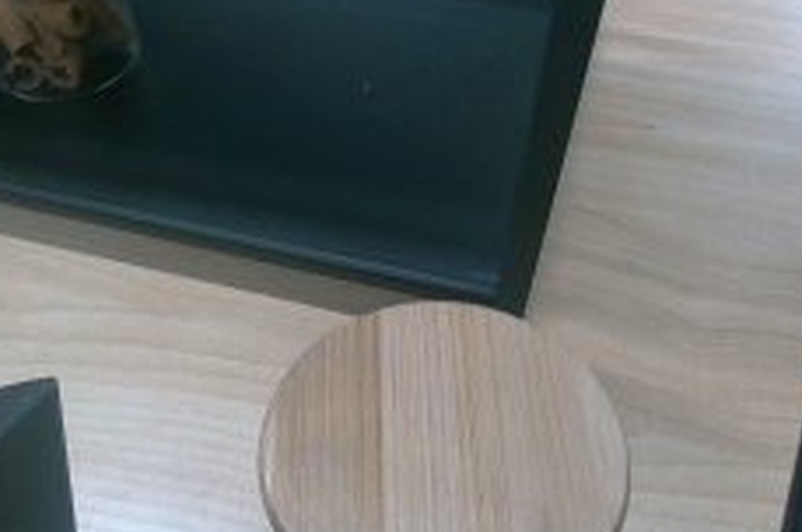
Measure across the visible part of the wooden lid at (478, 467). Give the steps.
Real size ≈ 6.5 cm
Opposite edges: (260, 467), (625, 467)
Size in pixels = 625 - 260 = 365 px
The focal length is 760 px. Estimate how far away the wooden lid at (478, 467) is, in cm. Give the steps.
Distance = focal length × real size / size in pixels = 760 × 6.5 / 365 = 13.5 cm
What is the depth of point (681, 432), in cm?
23.5
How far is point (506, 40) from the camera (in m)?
0.337
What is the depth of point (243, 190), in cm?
28.5
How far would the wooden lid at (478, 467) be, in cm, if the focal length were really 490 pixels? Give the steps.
Distance = focal length × real size / size in pixels = 490 × 6.5 / 365 = 8.7 cm
